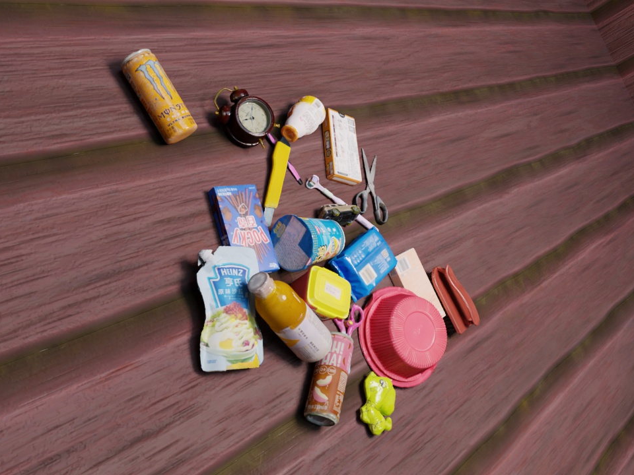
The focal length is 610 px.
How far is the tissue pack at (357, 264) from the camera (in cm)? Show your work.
Edges: (332, 270), (382, 235)
True span ≈ 11.5 cm
Apparent span = √((382 − 332)² + (270 − 235)²) = 61 px
Distance = focal length × true span ÷ apparent span = 610 × 11.5 ÷ 61 = 115.0 cm
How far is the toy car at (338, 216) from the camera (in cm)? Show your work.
Edges: (316, 213), (359, 214)
True span ≈ 8.3 cm
Apparent span = √((359 − 316)² + (214 − 213)²) = 43 px
Distance = focal length × true span ÷ apparent span = 610 × 8.3 ÷ 43 = 117.7 cm
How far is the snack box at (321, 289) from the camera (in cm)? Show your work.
Edges: (305, 271), (348, 316)
True span ≈ 10.7 cm
Apparent span = √((348 − 305)² + (316 − 271)²) = 62 px
Distance = focal length × true span ÷ apparent span = 610 × 10.7 ÷ 62 = 105.3 cm
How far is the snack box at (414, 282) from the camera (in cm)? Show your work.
Edges: (409, 249), (441, 317)
True span ≈ 15.4 cm
Apparent span = √((441 − 409)² + (317 − 249)²) = 75 px
Distance = focal length × true span ÷ apparent span = 610 × 15.4 ÷ 75 = 125.3 cm
